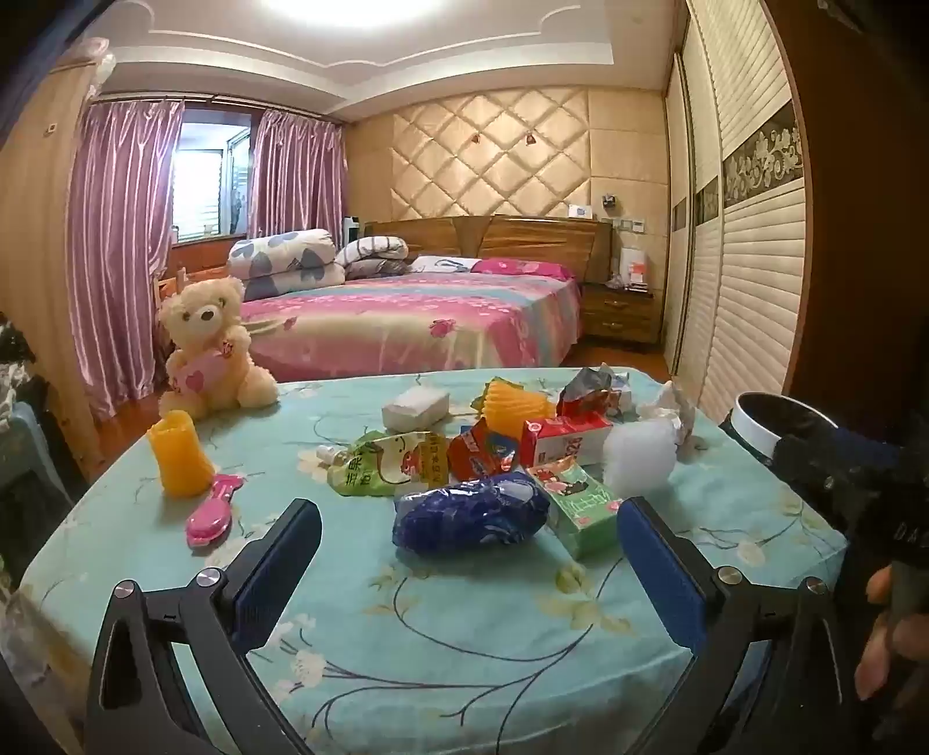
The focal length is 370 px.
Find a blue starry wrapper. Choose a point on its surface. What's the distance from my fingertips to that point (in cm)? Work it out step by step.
Where the fingertips would meet: at (468, 495), depth ≈ 13.1 cm
Blue starry wrapper: at (504, 509), depth ≈ 24.2 cm
Ahead = object depth - fingertip depth = 24.2 - 13.1 = 11.1 cm
Right of the fingertips ≈ 2.4 cm
Down from the fingertips ≈ 4.0 cm
Total distance = √(ahead² + right² + down²) = √(11.1² + 2.4² + 4.0²) = 12.0 cm
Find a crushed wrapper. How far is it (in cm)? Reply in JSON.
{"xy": [669, 405], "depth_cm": 39.5}
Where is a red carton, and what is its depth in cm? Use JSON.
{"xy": [546, 441], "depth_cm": 33.5}
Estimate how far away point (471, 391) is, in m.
0.573
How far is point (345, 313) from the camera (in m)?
1.059
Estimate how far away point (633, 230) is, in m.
2.321
